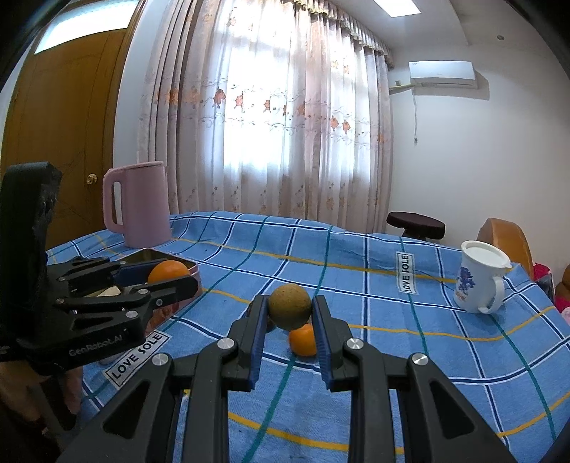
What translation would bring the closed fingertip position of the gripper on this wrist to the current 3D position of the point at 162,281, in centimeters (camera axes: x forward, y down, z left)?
(0.4, -1.1, 8.8)

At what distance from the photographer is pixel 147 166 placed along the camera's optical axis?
427 mm

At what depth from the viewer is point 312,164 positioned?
5.028 ft

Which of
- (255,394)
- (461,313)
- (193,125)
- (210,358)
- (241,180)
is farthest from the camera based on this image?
(241,180)

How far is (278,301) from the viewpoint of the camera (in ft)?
0.375

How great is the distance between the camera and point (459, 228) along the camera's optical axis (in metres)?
1.793

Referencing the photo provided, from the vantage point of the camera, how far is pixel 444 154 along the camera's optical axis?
174.7cm

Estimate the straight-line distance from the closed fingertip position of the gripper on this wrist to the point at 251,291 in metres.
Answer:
0.202

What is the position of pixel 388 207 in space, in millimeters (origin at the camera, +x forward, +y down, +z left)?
(2351, -441, -1180)

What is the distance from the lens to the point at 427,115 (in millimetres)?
1743

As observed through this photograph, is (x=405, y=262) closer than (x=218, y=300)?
No

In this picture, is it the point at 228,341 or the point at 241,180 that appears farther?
the point at 241,180

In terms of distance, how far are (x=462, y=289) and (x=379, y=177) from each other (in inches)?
84.03

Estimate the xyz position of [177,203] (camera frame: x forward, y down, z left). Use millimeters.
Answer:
(1058, -226, 594)

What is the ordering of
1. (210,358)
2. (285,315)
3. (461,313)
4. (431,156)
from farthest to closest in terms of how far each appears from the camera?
(431,156)
(461,313)
(285,315)
(210,358)

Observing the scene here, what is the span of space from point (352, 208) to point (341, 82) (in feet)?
4.020

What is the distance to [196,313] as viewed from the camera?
261 mm

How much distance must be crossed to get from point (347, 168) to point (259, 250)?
65.42 inches

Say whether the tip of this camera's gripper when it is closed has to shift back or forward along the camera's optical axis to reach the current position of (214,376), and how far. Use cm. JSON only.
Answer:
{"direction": "back", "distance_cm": 6.9}

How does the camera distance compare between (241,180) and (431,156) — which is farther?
(431,156)

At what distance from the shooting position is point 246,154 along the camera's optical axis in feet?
4.153

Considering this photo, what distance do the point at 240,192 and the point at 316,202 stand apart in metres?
0.612

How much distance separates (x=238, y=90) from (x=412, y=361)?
143.6 cm

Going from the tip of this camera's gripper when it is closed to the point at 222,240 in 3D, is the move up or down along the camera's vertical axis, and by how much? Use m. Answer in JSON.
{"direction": "up", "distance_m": 0.048}

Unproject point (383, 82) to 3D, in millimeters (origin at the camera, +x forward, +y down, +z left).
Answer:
(1783, -1843, -1085)

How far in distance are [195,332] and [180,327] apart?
2.1 cm

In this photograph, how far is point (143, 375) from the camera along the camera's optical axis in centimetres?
5.3
